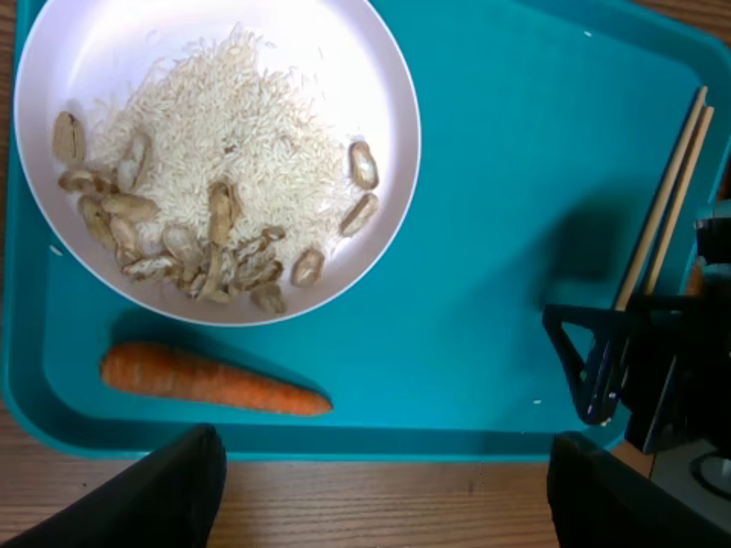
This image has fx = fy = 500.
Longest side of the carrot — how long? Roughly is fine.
~11 cm
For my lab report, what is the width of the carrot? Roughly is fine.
~2 cm
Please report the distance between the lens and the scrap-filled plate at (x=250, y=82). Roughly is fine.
~24 cm
